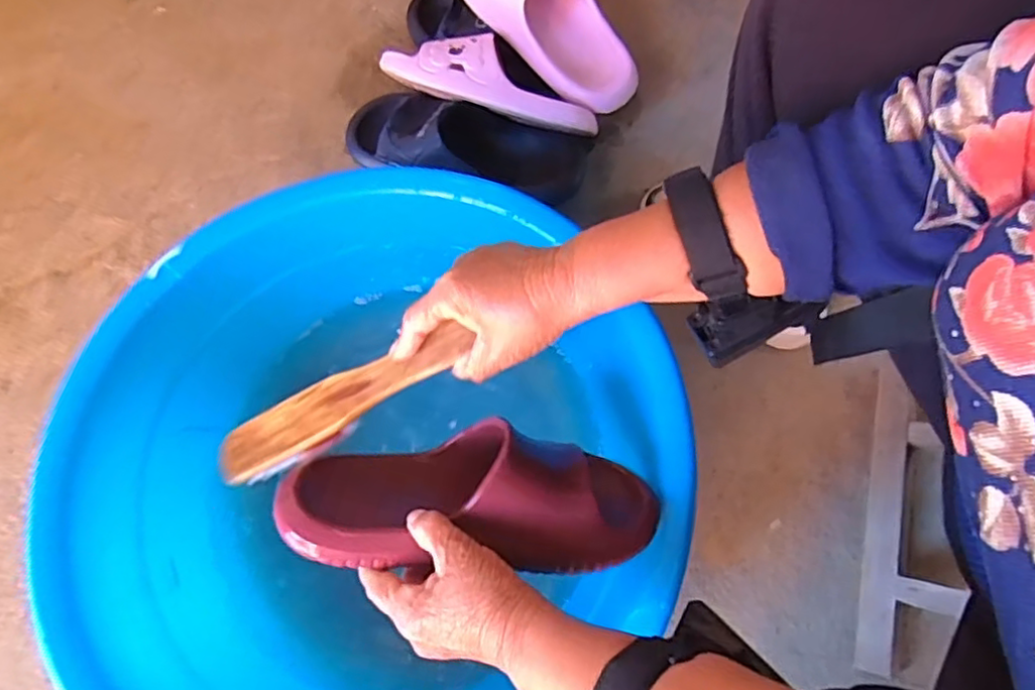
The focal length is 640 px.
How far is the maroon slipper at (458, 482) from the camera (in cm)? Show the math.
Edge pixels: (275, 492), (659, 502)
True span across the line of sight ≈ 25.2 cm
Apparent span = √((659 - 275)² + (502 - 492)²) = 384 px
Depth = focal length × true span / apparent span = 640 × 25.2 / 384 = 42.0 cm
